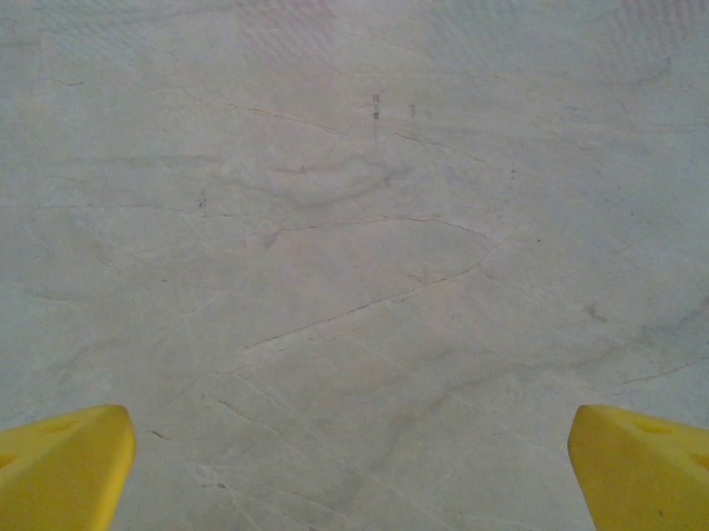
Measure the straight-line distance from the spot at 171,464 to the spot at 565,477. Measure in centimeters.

about 12.6 cm

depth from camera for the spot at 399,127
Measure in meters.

about 0.250 m

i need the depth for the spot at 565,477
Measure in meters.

about 0.139 m

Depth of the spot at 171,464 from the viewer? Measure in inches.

about 5.4 in

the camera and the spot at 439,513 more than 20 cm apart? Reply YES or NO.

NO

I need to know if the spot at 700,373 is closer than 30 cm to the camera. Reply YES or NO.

YES

